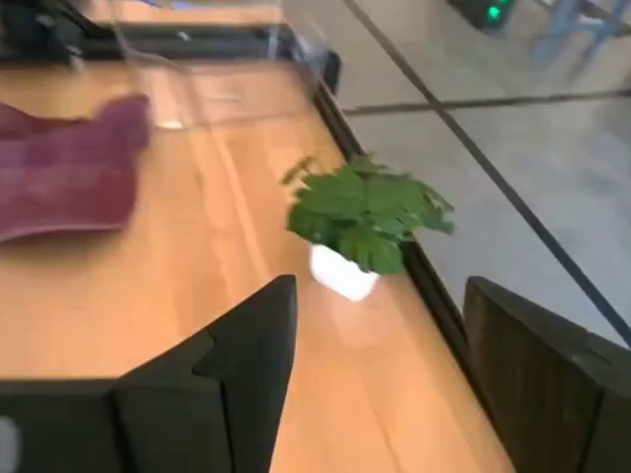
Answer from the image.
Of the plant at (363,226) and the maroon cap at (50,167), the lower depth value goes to the plant.
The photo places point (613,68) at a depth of 2978mm.
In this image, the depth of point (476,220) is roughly 1791mm.
